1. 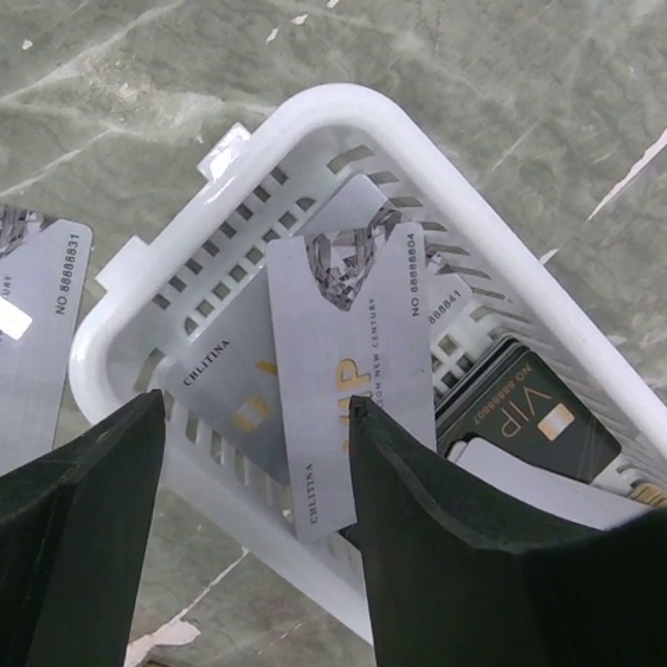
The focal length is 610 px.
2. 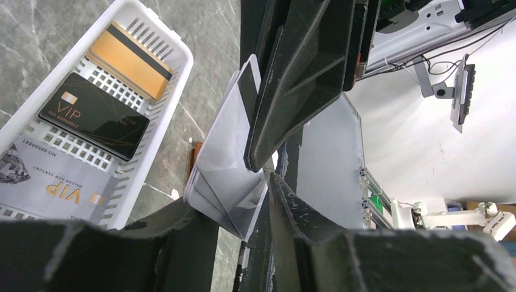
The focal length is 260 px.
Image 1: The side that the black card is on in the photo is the right.
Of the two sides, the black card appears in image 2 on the left.
